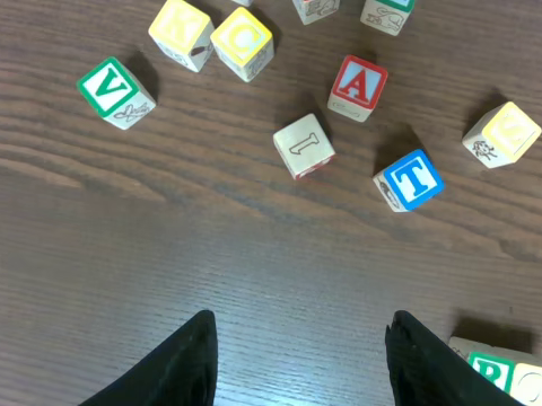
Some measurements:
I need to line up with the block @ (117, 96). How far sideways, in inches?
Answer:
4.5 to the left
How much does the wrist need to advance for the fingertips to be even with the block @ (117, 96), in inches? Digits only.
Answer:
6.5
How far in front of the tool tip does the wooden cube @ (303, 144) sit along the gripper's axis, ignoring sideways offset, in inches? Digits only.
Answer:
6.0
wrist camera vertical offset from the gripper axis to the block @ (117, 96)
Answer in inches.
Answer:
1.2 up
